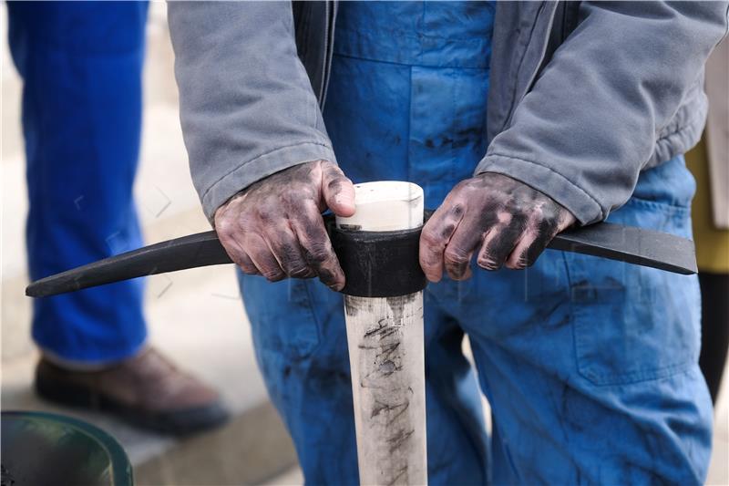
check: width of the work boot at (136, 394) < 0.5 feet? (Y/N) Y
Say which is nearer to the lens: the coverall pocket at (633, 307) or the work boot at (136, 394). the coverall pocket
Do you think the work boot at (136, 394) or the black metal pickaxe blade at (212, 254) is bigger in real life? the black metal pickaxe blade
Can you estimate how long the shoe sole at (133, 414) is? around 0.9 feet
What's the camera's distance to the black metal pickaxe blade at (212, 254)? around 3.6 feet
